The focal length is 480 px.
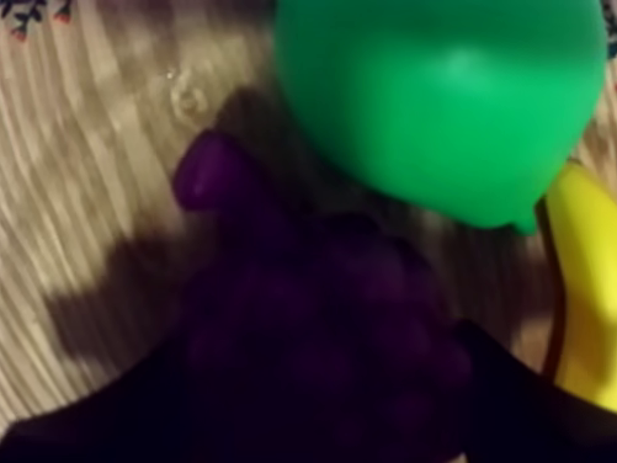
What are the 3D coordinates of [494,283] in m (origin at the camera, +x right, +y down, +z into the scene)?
(0.055, 0.016, 0.134)

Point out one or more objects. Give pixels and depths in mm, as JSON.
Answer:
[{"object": "banana", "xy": [601, 308], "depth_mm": 110}, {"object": "round wooden board", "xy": [67, 160], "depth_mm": 115}, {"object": "green pear", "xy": [442, 97], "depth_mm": 69}]

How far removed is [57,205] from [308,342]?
8.1 cm

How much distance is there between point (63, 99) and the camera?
11.0 centimetres

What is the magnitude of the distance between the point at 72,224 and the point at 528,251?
0.13 meters

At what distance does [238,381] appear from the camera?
0.09 meters

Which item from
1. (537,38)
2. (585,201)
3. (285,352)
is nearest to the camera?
(537,38)

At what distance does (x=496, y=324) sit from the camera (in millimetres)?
138

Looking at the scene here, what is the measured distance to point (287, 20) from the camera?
0.08 m

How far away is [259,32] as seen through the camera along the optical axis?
11.1 centimetres

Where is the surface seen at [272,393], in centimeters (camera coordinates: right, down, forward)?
(-0.7, 3.0, 8.6)

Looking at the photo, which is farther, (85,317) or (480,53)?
(85,317)

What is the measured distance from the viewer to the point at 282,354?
8.6cm

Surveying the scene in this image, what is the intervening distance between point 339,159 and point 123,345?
8.6 centimetres

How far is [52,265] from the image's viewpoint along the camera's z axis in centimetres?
12.2

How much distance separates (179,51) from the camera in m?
0.11

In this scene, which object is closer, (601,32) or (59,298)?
(601,32)

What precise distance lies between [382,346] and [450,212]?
0.03 m
